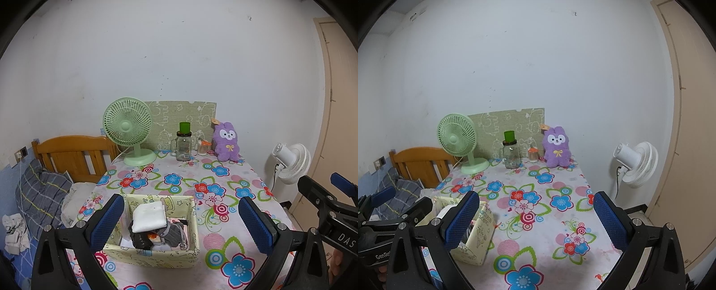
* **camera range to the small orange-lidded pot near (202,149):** 74.3 centimetres
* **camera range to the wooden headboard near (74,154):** 76.3 centimetres
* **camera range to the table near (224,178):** 55.6 centimetres
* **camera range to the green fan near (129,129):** 52.2 centimetres
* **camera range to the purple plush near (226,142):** 68.1 centimetres
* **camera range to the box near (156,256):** 19.6 centimetres
